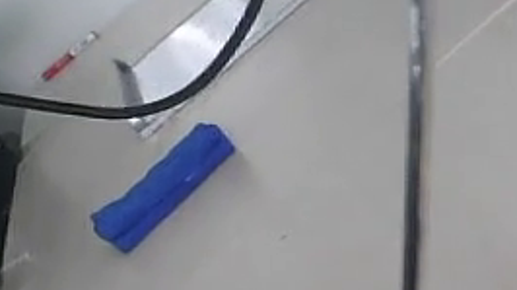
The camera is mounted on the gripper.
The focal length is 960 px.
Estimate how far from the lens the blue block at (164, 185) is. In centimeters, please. 89.3
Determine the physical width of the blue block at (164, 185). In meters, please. 0.046
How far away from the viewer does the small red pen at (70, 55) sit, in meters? 1.898
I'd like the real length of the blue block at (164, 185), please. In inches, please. 5.9
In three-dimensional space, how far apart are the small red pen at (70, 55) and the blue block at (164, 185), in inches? 44.5
